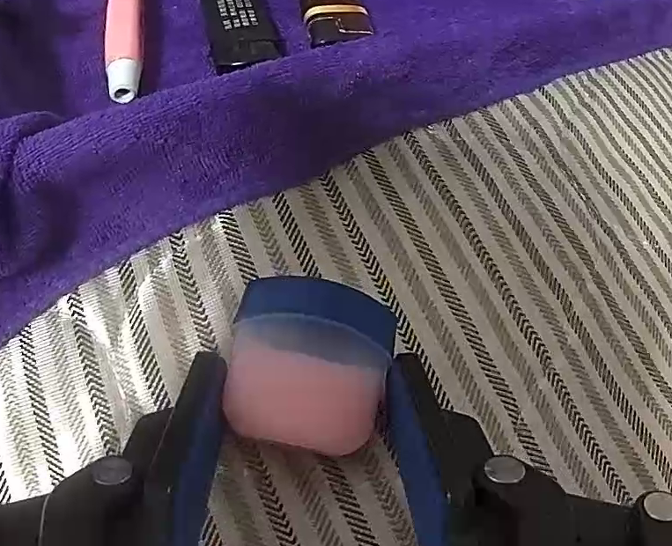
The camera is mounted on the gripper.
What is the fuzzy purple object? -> A towel
Please estimate how far the spot at pixel <417, 120> lies from the pink-and-blue case at <306, 377>. I need it in cm. -> 9.2cm.
Please report how much more distance separates the camera from the spot at pixel <480, 99> than from the spot at pixel <232, 470>. I need it in cm. -> 5.4cm.
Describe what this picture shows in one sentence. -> A robotic gripper holds a small jar with pinkish contents and a blue lid over a striped woven cloth, with a purple towel and a few small items on it behind.
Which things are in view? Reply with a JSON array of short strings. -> ["gripper", "small jar with a lid", "striped cloth", "purple towel", "pink and white stick-like object", "black object with white print", "dark object with a yellow-orange band"]
How far is the pink-and-blue case at <306, 377> from me, looking through this camera in cm? -> 11.1cm.
